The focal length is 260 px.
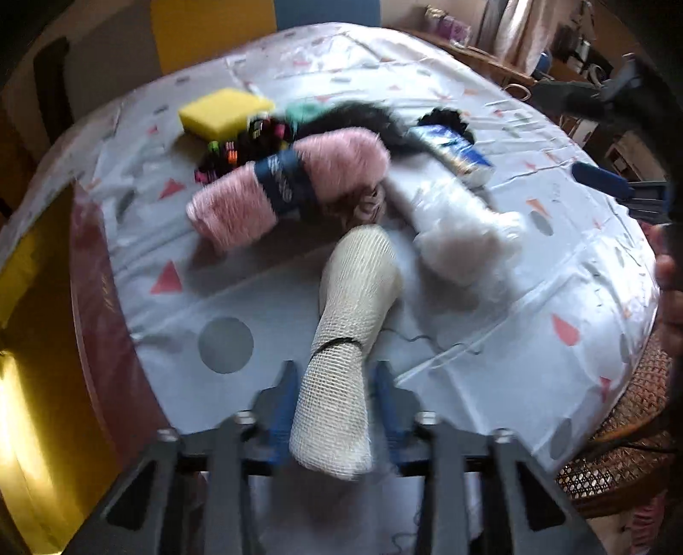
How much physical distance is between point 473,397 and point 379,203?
0.399 ft

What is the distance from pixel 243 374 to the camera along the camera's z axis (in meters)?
0.125

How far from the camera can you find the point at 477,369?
132 millimetres

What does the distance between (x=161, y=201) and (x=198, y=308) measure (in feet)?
0.376

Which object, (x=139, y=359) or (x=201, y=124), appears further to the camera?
(x=201, y=124)

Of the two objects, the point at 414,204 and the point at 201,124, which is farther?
the point at 201,124

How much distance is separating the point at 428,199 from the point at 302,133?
103 millimetres

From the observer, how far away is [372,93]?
0.901ft

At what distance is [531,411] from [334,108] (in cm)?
25.7

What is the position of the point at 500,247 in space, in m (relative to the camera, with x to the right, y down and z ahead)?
(0.091, -0.028, 0.122)

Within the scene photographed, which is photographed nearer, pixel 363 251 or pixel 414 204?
pixel 363 251

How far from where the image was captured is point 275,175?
0.428 feet

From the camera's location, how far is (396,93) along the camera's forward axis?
28.0 cm

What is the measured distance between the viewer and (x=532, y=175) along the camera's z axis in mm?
231

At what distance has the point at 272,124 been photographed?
0.153 meters

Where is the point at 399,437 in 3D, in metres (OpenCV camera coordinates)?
(0.019, 0.043, 0.070)

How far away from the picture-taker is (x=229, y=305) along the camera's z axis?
140 millimetres
